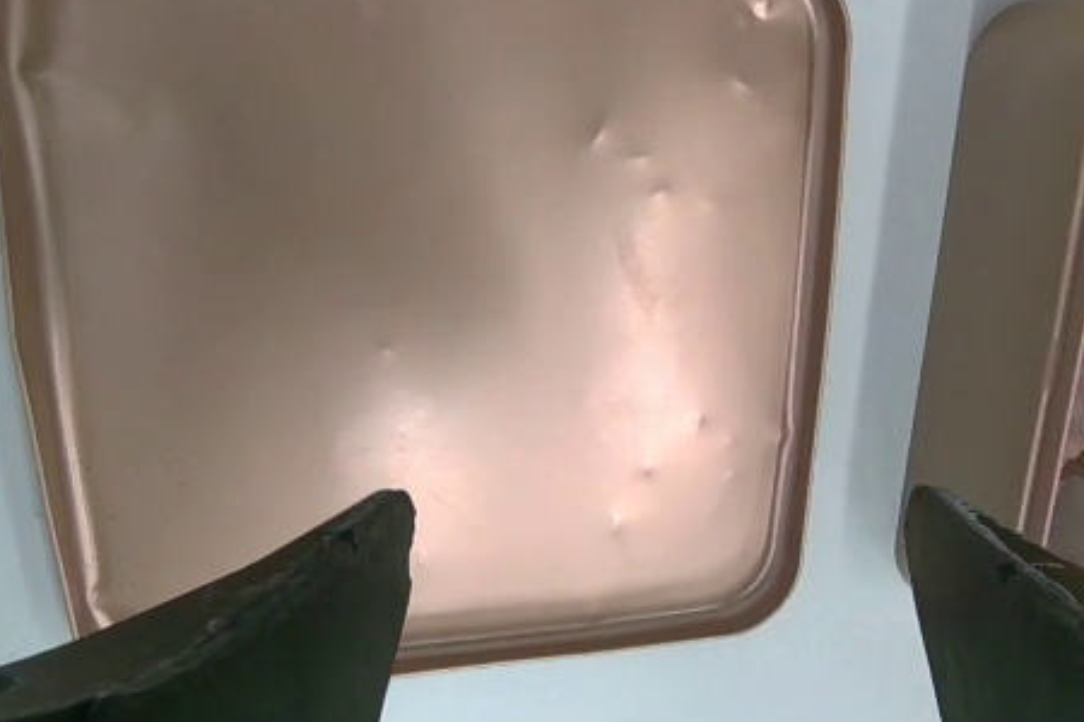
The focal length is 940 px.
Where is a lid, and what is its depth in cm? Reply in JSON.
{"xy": [374, 222], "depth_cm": 22.0}
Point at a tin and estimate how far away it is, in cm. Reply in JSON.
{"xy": [974, 294], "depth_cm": 25.7}
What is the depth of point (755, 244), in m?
0.25
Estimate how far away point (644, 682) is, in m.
0.28
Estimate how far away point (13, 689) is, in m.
0.07
